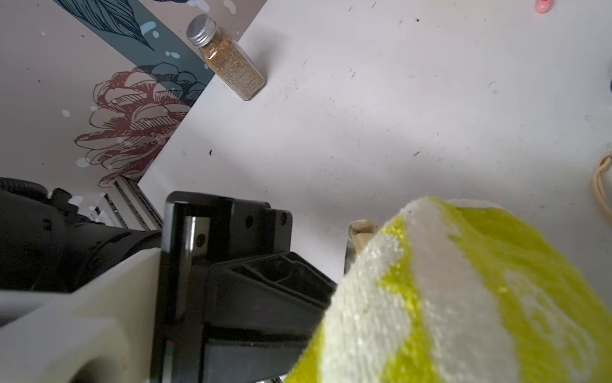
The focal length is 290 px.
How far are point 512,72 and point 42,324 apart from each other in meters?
0.405

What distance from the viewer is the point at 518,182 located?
0.877 feet

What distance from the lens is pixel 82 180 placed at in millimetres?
613

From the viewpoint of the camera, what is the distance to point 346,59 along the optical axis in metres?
0.445

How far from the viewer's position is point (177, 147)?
1.911 ft

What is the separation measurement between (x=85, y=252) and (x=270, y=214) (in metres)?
0.094

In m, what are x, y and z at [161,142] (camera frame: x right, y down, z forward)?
(-0.291, -0.091, 0.669)

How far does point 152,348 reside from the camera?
0.131 metres

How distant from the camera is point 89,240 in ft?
0.564

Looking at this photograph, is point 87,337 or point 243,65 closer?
point 87,337

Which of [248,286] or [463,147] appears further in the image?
[463,147]

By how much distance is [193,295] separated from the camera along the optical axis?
12.4 cm

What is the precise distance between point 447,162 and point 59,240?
31.9 centimetres

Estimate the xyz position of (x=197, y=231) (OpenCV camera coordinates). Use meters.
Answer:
(-0.046, 0.017, 0.137)

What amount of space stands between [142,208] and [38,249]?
45.9cm

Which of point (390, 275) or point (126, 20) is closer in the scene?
point (390, 275)

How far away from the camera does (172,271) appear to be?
13.4cm

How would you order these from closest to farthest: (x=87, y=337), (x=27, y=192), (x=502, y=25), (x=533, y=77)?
(x=87, y=337), (x=27, y=192), (x=533, y=77), (x=502, y=25)

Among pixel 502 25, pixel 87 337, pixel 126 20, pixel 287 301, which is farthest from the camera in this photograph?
pixel 126 20

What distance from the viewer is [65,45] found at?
0.525 metres

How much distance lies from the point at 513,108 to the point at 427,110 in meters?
0.092

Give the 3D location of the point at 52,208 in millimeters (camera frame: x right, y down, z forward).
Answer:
(-121, 9, 162)

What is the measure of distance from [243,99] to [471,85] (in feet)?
1.152
